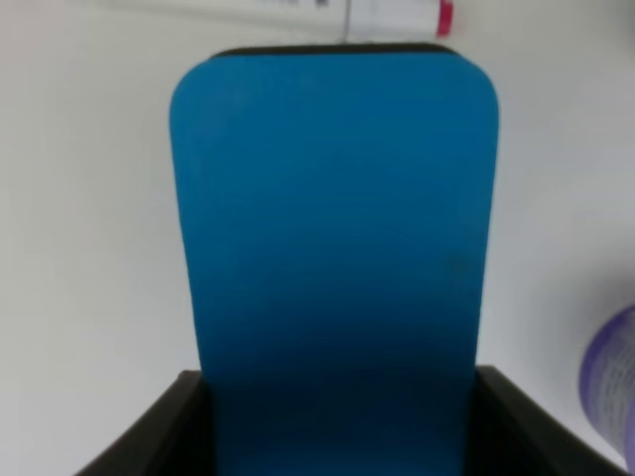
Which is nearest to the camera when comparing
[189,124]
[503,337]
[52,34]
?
[189,124]

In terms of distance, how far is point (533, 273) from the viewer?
0.237 m

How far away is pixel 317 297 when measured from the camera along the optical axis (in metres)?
0.115

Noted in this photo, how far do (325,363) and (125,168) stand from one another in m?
0.129

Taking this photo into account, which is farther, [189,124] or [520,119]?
[520,119]

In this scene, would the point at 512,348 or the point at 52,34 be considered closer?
the point at 52,34

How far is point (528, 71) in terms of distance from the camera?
0.223 metres

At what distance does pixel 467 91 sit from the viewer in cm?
10.3

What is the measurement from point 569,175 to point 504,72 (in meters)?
0.047

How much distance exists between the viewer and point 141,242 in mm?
220

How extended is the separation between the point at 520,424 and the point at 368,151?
5.1cm

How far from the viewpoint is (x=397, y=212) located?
11.0 centimetres

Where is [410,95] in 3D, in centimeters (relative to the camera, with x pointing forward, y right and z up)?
(10.3, 1.5, 2.5)

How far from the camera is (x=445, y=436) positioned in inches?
4.79

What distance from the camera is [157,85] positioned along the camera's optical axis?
0.689ft

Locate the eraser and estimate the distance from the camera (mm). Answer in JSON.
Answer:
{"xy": [332, 248], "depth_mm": 111}

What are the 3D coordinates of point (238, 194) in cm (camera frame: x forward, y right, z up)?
(10.7, -1.5, 0.8)

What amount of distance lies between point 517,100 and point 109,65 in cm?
14.6
